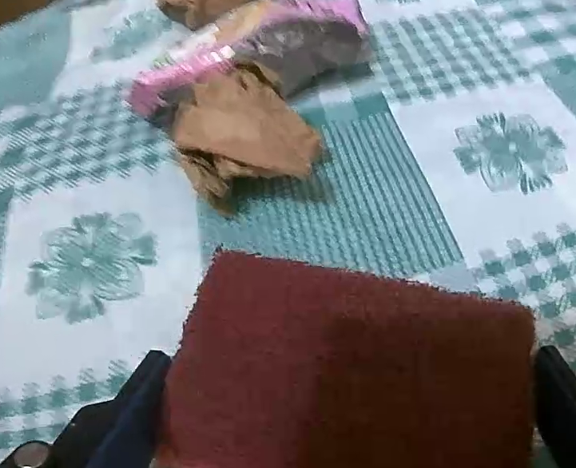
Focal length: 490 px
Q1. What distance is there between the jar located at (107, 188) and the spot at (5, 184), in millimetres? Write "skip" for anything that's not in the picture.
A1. skip

Q2. I need the actual distance from the spot at (571, 97) to the spot at (81, 251), not the on-screen one. Use millimetres.
A2. 213 millimetres.

Q3. Find the pink-edged wrapper. Give the pixel, then the depth in millimetres. Write "skip" for anything that's not in the picture.
A3. (254, 41), 167 millimetres

Q4. Now determine: the spot at (109, 69) or the spot at (409, 384), which is farther from the camera?
A4. The spot at (109, 69).

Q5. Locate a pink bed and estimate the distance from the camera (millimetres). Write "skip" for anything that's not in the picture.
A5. skip

